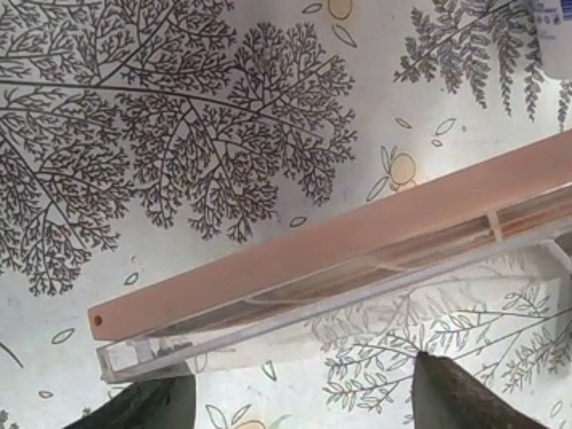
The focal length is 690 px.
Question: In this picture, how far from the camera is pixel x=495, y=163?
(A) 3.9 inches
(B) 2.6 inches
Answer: (A)

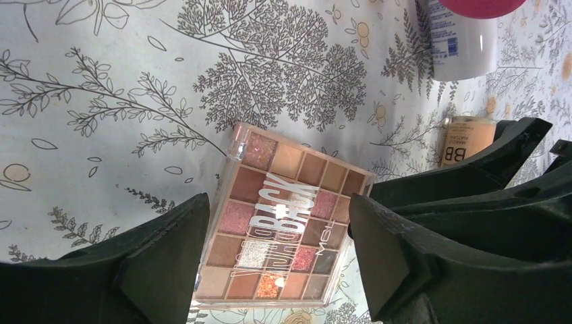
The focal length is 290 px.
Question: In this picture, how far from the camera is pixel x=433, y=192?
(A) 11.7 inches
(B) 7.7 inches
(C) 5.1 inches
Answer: (B)

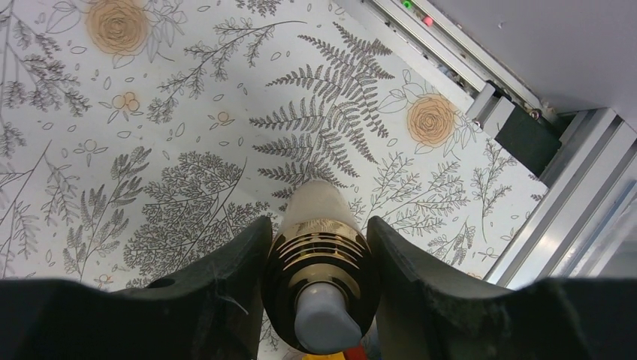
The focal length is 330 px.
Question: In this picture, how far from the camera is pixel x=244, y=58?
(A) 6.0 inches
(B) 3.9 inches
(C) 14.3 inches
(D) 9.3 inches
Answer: (D)

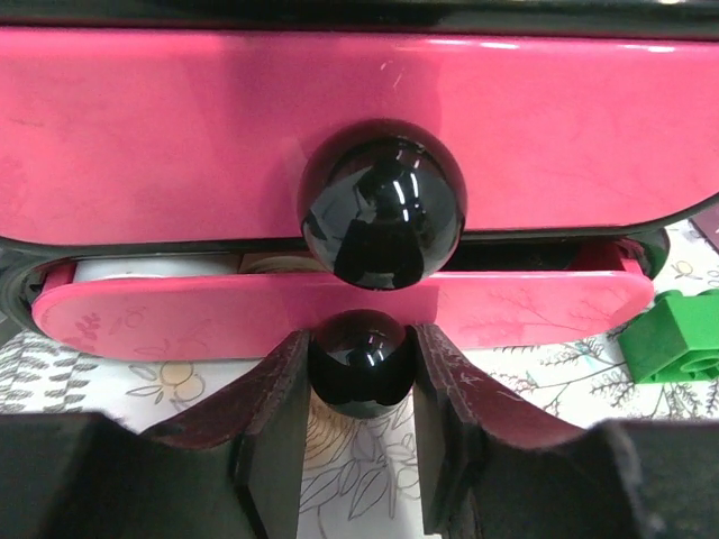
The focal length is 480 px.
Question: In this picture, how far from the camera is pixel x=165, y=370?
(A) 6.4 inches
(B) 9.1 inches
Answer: (A)

